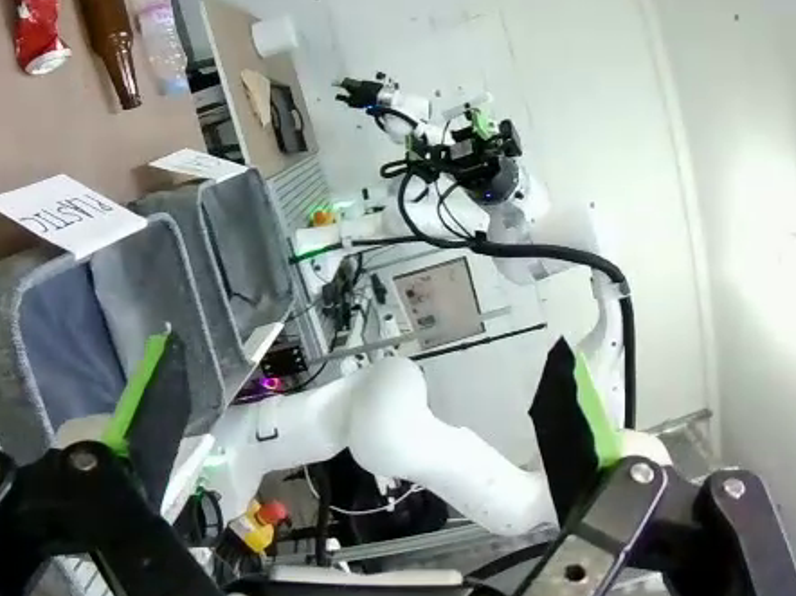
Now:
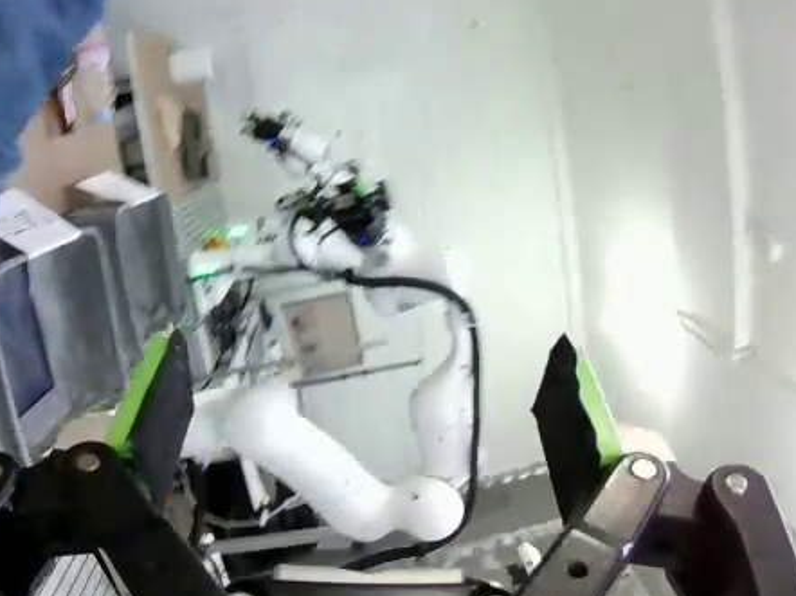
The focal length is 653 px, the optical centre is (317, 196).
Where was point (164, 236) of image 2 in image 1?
[260, 215]
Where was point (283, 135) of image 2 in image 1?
[382, 96]
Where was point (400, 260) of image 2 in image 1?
[536, 218]
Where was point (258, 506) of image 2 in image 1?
[385, 492]
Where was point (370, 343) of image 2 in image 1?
[494, 310]
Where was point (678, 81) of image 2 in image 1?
[788, 3]
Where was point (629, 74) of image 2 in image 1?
[735, 1]
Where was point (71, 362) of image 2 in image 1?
hidden
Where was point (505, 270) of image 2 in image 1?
[623, 222]
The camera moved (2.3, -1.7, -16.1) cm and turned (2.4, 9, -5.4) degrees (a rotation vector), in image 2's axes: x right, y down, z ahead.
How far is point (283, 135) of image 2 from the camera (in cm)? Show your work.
In image 1: (382, 96)
Lens distortion: small
Without the rotation = (382, 96) rotated by (-2.4, -9, 5.4) degrees = (287, 126)
Shift in y = 126 - 135 = -9 px, too small to triangulate
Depth ~ 231.3 cm
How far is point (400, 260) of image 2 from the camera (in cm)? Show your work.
In image 1: (536, 218)
Lens distortion: too large to triangulate
Depth ~ 111.7 cm
